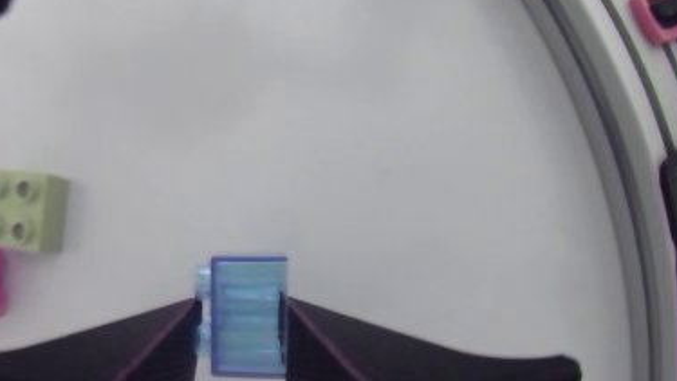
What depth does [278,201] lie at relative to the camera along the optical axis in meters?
0.154

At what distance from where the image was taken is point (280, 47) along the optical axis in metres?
0.163

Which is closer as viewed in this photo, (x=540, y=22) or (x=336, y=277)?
(x=336, y=277)

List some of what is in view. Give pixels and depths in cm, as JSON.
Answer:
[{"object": "worktop", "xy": [437, 157], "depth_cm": 16.7}, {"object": "blue brick", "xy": [248, 306], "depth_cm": 10.3}]

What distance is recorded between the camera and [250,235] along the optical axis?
15.0 centimetres

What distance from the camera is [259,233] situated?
151 millimetres

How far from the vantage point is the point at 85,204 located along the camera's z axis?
141 mm

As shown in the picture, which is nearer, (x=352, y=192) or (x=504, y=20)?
(x=352, y=192)

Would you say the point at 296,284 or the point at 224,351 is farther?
the point at 296,284

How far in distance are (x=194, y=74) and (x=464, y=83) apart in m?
0.117

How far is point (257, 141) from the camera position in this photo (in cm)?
15.6

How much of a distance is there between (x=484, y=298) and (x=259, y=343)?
4.07 inches

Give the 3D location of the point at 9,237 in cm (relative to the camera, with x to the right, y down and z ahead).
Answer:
(-11.9, 1.7, 11.4)

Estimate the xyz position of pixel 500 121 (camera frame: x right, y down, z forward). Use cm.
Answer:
(7.5, -3.0, 17.4)

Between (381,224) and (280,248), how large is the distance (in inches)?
1.58

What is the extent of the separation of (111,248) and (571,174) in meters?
0.209

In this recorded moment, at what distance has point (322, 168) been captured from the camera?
0.158m

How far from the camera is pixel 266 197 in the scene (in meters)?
0.153
